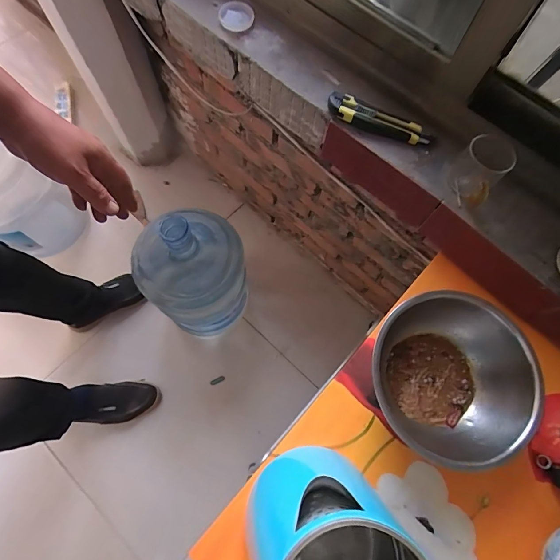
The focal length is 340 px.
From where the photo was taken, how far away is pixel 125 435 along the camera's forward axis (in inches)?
36.73

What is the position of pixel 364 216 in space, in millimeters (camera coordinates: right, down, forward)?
(187, -140, 762)

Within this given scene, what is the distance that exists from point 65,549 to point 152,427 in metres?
0.331

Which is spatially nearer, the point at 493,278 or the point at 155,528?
the point at 493,278

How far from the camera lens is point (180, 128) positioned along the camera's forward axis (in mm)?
1143

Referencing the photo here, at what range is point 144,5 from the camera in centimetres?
65.6

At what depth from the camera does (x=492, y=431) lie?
42.1 cm

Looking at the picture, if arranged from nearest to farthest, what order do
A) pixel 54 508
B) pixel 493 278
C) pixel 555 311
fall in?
pixel 555 311
pixel 493 278
pixel 54 508

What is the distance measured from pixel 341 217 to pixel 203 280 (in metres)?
0.364

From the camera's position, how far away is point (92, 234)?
45.48 inches

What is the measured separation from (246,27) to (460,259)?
1.713ft

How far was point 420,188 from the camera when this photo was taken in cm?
47.8

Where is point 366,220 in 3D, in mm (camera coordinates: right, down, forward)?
(193, -133, 764)

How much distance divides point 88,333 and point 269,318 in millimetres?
517

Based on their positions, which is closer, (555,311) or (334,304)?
(555,311)

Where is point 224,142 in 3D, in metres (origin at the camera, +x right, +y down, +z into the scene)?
(-0.163, -0.408, 1.016)

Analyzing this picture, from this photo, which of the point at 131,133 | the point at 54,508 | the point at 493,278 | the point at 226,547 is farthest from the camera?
the point at 131,133

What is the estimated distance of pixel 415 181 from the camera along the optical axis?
1.580ft

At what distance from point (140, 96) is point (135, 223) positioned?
387mm

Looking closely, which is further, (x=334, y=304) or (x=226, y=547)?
(x=334, y=304)

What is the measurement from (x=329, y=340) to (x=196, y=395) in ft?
1.358

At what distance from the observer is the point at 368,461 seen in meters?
0.441

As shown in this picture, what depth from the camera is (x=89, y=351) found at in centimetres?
95.5
